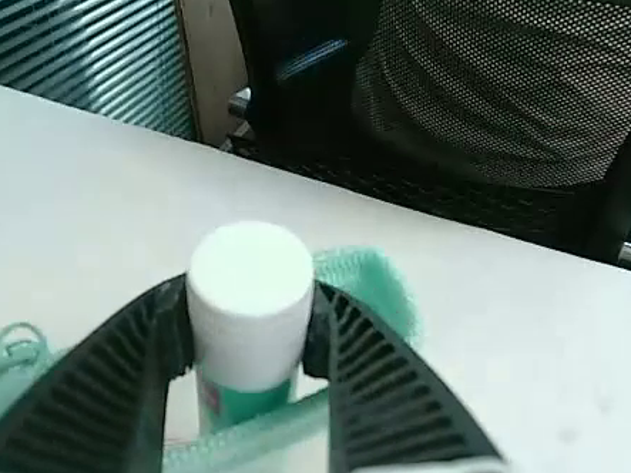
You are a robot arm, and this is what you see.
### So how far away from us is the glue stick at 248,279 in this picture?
Roughly 12.2 centimeters from the viewpoint.

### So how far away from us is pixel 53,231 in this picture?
Roughly 45.0 centimeters from the viewpoint.

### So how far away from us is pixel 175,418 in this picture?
Roughly 34.6 centimeters from the viewpoint.

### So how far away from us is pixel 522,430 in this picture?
Roughly 37.0 centimeters from the viewpoint.

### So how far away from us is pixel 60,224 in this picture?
Roughly 45.6 centimeters from the viewpoint.

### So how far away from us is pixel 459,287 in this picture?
Roughly 44.9 centimeters from the viewpoint.

